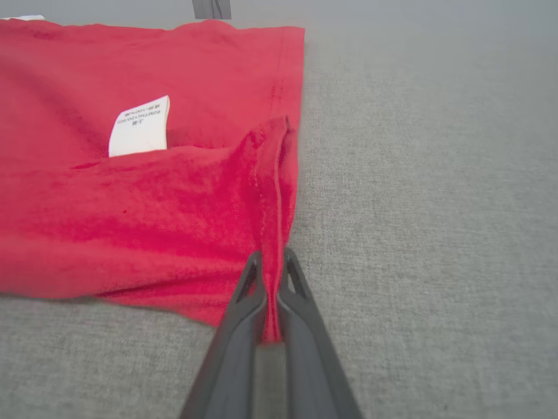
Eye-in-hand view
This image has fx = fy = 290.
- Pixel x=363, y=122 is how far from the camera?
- The distance from the camera to pixel x=363, y=122 is 16.9 centimeters.
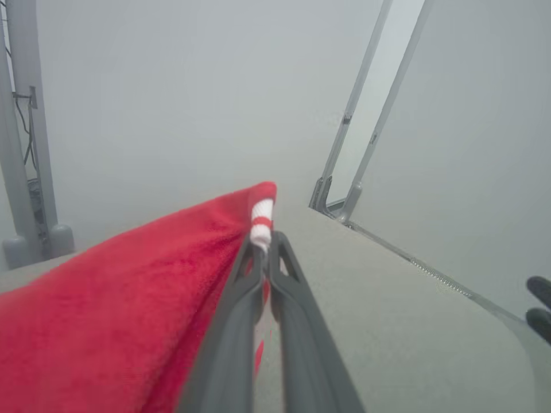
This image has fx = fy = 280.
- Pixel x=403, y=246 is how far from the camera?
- The distance from the camera to pixel x=403, y=246 is 114.1 centimeters.
